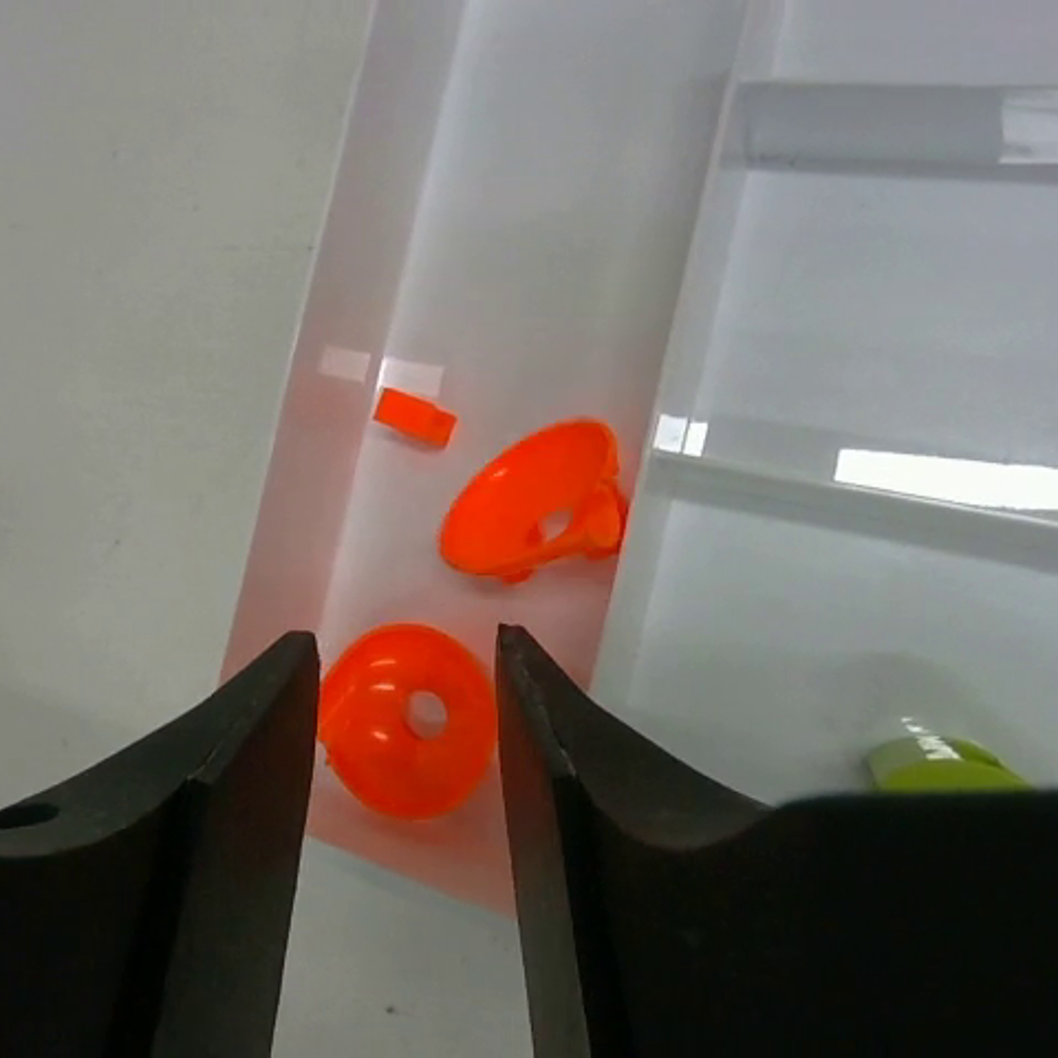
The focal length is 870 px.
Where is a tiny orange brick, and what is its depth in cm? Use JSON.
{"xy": [415, 417], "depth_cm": 22.4}
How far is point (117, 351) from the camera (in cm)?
28.7
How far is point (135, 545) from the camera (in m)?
0.278
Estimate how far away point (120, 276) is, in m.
0.290
